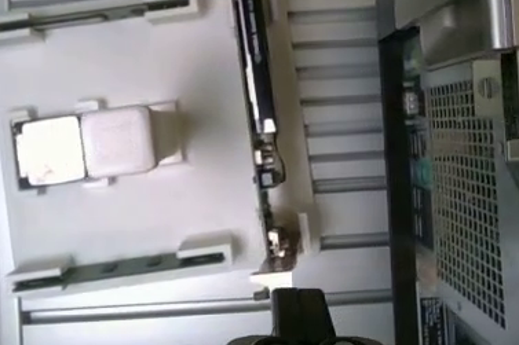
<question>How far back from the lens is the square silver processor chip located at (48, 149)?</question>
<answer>about 355 mm</answer>
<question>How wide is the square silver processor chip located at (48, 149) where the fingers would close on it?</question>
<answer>about 44 mm</answer>
